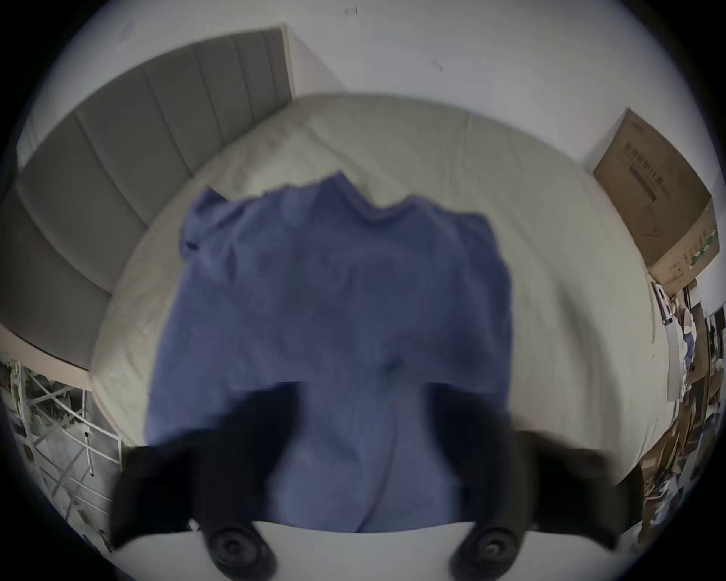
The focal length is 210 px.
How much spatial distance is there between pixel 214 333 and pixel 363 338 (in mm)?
156

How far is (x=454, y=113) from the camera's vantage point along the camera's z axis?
478 mm

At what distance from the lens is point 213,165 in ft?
1.173

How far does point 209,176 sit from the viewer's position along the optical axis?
0.333 metres

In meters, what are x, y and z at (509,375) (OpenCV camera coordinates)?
(0.149, 0.085, 0.176)

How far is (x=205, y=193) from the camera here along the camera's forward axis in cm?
22.1

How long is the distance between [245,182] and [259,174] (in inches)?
1.09

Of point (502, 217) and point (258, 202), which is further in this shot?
point (502, 217)

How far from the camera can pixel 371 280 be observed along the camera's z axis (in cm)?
21.6

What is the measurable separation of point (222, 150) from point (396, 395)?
63.3cm

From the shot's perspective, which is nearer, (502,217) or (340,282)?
(340,282)

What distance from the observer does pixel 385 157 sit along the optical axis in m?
0.326

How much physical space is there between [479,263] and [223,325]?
11.54 inches

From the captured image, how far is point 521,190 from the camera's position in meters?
0.306

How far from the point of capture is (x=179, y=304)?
0.617ft

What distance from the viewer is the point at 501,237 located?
250mm

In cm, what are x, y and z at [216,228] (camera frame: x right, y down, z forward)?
(-18.4, -7.9, 22.1)

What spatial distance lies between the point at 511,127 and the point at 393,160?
2.035 ft

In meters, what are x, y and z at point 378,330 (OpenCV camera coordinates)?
(0.014, 0.037, 0.197)

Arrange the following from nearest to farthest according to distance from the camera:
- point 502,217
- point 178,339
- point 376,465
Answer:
point 376,465, point 178,339, point 502,217

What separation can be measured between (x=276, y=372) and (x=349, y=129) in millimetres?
481

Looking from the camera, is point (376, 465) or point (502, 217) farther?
point (502, 217)

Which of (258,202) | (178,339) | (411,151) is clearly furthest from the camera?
(411,151)
